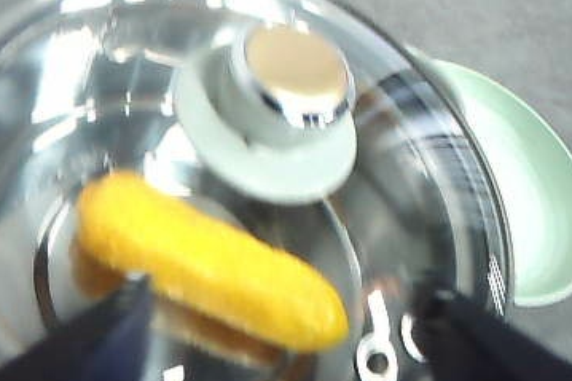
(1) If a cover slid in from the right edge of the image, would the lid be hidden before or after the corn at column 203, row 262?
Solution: After
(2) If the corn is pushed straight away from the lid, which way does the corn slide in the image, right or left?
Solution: Right
